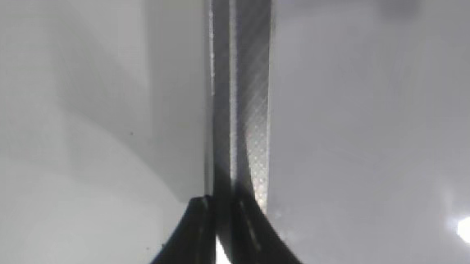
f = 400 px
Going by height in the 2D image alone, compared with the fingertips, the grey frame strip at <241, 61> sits higher.
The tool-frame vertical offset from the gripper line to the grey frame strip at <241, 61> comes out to 5.3 centimetres up.
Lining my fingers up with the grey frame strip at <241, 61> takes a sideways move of 0.4 centimetres right.
